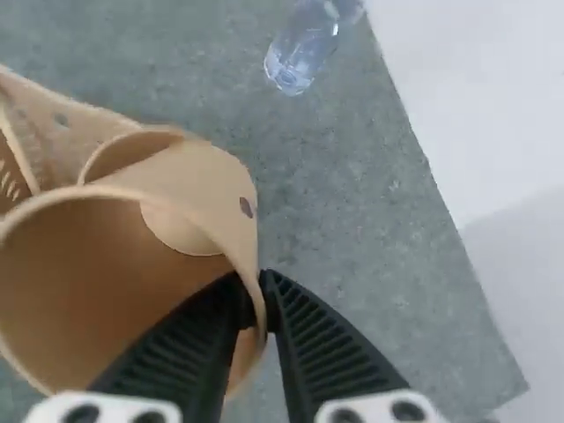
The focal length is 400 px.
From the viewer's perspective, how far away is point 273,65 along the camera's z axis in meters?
0.446

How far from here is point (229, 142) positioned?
1.353 ft

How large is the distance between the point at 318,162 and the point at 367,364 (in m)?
0.370

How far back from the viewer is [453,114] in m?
0.503

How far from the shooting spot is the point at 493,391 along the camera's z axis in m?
0.443

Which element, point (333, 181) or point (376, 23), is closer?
point (333, 181)

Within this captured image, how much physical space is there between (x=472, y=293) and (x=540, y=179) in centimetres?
14.9

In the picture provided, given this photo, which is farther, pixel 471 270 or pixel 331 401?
pixel 471 270

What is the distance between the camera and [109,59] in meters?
0.392

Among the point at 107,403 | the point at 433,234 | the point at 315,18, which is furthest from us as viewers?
the point at 433,234

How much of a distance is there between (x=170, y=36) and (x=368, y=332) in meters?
0.371

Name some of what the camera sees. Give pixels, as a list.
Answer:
- clear plastic bottle (304, 44)

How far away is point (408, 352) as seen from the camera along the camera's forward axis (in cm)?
41.4

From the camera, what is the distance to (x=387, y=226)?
1.503ft

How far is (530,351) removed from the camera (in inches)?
18.53

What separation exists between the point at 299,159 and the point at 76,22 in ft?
0.849

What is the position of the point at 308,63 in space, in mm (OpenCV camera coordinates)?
(32, -154, 425)

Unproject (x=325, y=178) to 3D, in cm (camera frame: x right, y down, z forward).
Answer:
(5.3, -3.5, 44.6)
